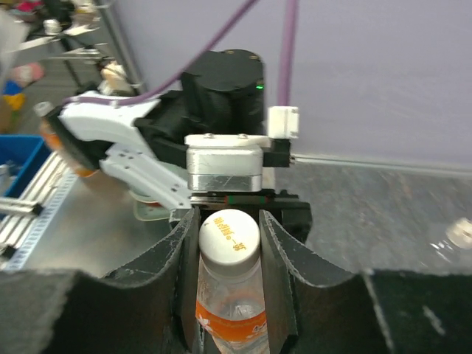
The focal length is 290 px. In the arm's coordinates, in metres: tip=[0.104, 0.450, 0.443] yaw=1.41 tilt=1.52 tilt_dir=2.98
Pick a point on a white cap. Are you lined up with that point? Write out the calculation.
White cap: at (230, 236)
Spot straight below the gripper: (231, 217)
Gap right in the image: about 0.001 m
Gap up in the image: about -0.016 m
Image right, in the arm's axes = (cos(yaw), sin(yaw)) = (cos(1.41), sin(1.41)) = (0.160, 0.987)
Image up, in the arm's axes = (-sin(yaw), cos(yaw)) = (-0.987, 0.160)
Move = gap right * image right + gap up * image up = 0.001 * (0.160, 0.987) + (-0.016) * (-0.987, 0.160) = (0.016, -0.002) m
Goal = tip + move = (0.104, 0.450) + (0.016, -0.002) = (0.120, 0.448) m
Length of the move = sqrt(0.016^2 + (-0.002)^2) = 0.016 m
Lined up (within 0.02 m)? 0.016 < 0.02, so yes
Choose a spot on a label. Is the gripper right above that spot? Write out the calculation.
Label: at (243, 331)
Spot straight below the gripper: (231, 217)
Gap right in the image: about 0.002 m
Gap up in the image: about -0.044 m
Image right, in the arm's axes = (cos(yaw), sin(yaw)) = (cos(1.41), sin(1.41)) = (0.160, 0.987)
Image up, in the arm's axes = (-sin(yaw), cos(yaw)) = (-0.987, 0.160)
Move = gap right * image right + gap up * image up = 0.002 * (0.160, 0.987) + (-0.044) * (-0.987, 0.160) = (0.044, -0.005) m
Goal = tip + move = (0.104, 0.450) + (0.044, -0.005) = (0.148, 0.445) m
Length of the move = sqrt(0.044^2 + (-0.005)^2) = 0.044 m
Lined up (within 0.02 m)? 0.044 >= 0.02, so no
